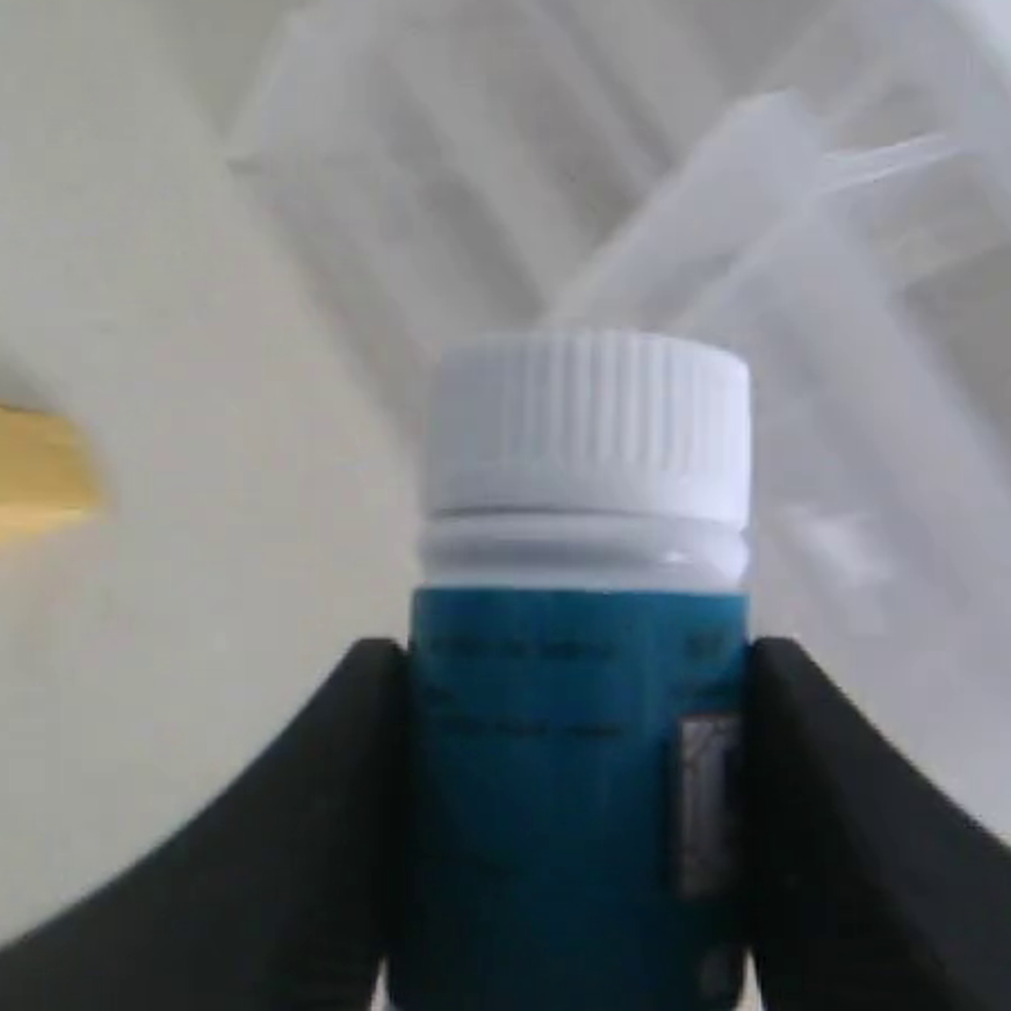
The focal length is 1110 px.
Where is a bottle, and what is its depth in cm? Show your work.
Position in the image: (577, 627)
Edges: (410, 669), (741, 674)
Span in the image = √((741 - 410)² + (674 - 669)²) = 331 px
Physical span ≈ 3.1 cm
Depth = focal length × physical span / span in the image = 1110 × 3.1 / 331 = 10.4 cm
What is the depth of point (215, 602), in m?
0.357
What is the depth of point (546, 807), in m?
0.095
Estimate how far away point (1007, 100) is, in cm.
27.1
